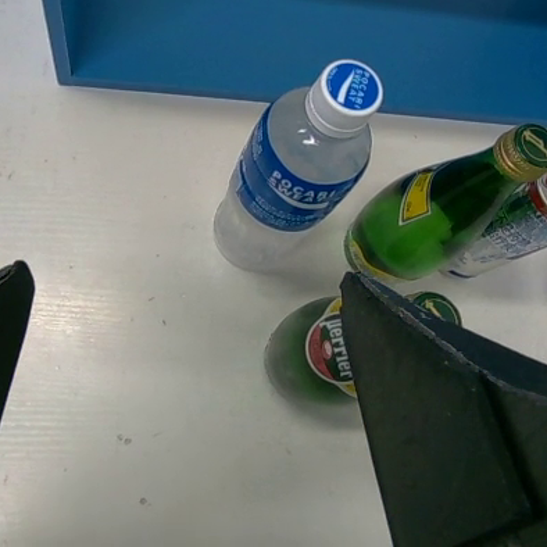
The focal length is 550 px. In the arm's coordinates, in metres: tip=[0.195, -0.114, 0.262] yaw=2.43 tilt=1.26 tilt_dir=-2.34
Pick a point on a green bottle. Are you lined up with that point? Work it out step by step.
Green bottle: pixel (306, 356)
Where the gripper would land if lowered vertically: (135, 369)
Gap right in the image ≈ 0.091 m
Gap up in the image ≈ 0.000 m
Image right, in the arm's axes = (cos(yaw), sin(yaw)) = (cos(2.43), sin(2.43)) = (-0.757, 0.653)
Image up, in the arm's axes = (-sin(yaw), cos(yaw)) = (-0.653, -0.757)
Move = gap right × image right + gap up × image up = 0.091 × (-0.757, 0.653) + 0.000 × (-0.653, -0.757) = (-0.069, 0.059) m
New position = tip + move = (0.195, -0.114) + (-0.069, 0.059) = (0.126, -0.055) m
Distance to move = √((-0.069)² + 0.059²) = 0.091 m
Lined up (within 0.02 m)? 0.091 ≥ 0.02, so no
